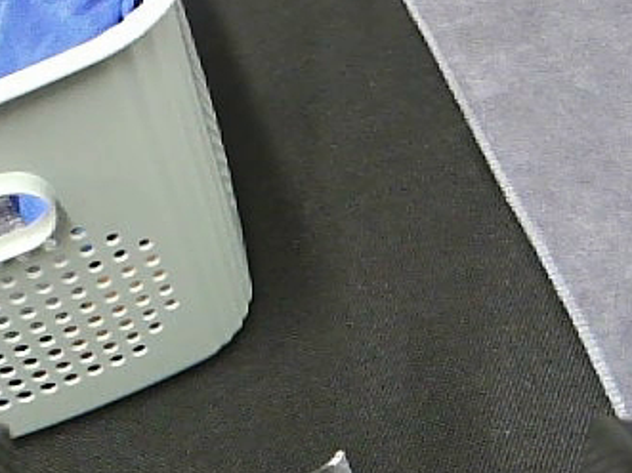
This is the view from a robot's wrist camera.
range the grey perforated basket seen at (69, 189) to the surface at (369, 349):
0.17 m
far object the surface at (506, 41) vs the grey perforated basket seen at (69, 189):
The surface at (506, 41)
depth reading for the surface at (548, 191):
0.48 m
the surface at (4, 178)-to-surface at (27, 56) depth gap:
0.19 m
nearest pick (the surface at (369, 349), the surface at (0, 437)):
The surface at (0, 437)
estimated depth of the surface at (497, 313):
0.44 m
